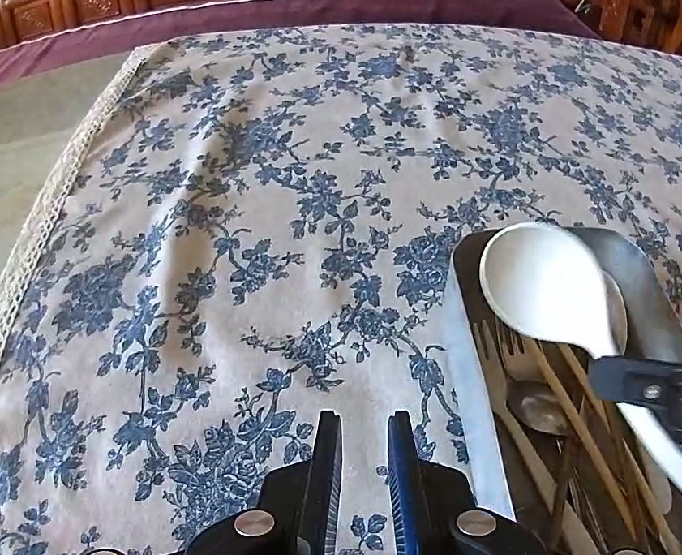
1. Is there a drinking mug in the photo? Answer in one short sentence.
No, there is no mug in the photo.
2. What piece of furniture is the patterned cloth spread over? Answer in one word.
Table
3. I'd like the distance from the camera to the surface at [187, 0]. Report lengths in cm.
113.0 centimeters
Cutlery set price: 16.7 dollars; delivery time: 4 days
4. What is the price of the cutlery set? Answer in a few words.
16.7 dollars
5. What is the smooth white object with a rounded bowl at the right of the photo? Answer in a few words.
A white spoon
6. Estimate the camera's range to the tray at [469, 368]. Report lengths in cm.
22.4 centimeters
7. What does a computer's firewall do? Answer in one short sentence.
It filters network traffic to block unwanted connections.
